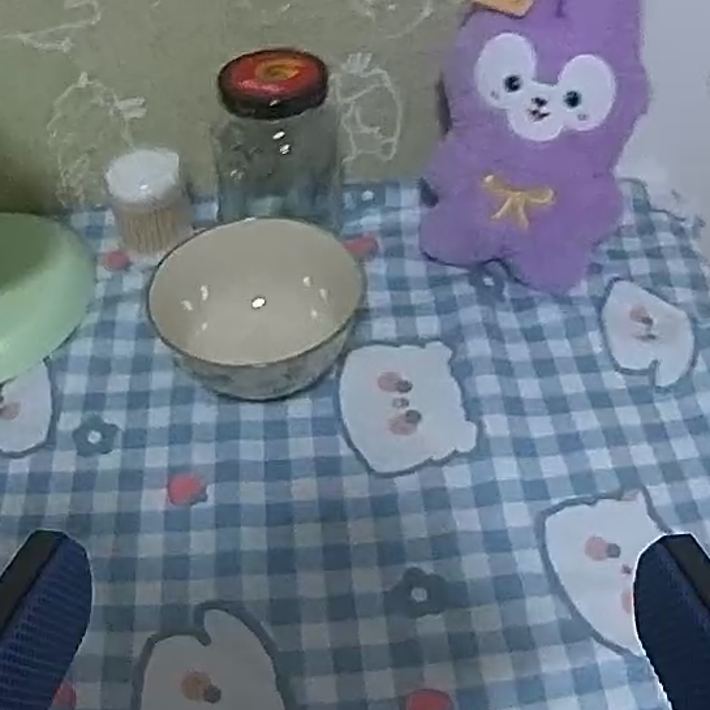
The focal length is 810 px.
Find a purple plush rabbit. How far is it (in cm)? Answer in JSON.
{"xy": [543, 91], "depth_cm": 48.6}
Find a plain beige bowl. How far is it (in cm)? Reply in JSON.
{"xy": [253, 302], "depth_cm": 50.1}
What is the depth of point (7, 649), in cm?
8.5
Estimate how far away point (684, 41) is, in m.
0.56
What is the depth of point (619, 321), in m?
0.53
